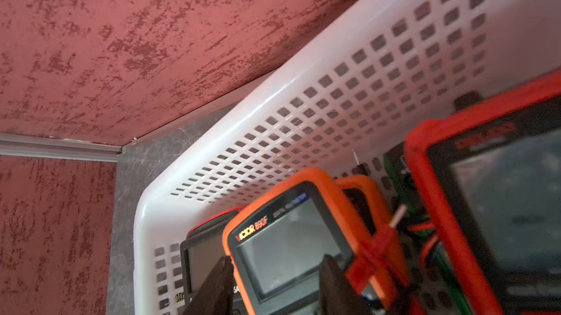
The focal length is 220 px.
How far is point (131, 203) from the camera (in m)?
0.469
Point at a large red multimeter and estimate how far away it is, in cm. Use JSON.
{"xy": [498, 162], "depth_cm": 7.5}
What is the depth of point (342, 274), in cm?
8.4
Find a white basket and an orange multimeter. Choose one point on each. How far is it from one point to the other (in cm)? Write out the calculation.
White basket: at (372, 79), depth ≈ 12.9 cm
Orange multimeter: at (303, 222), depth ≈ 12.0 cm
Offset across the image ≈ 8.7 cm
Depth offset = 12.9 - 12.0 = 0.9 cm
Distance = √(offset across the image² + depth offset²) = √(8.7² + 0.9²) = 8.7 cm
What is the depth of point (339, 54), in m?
0.112
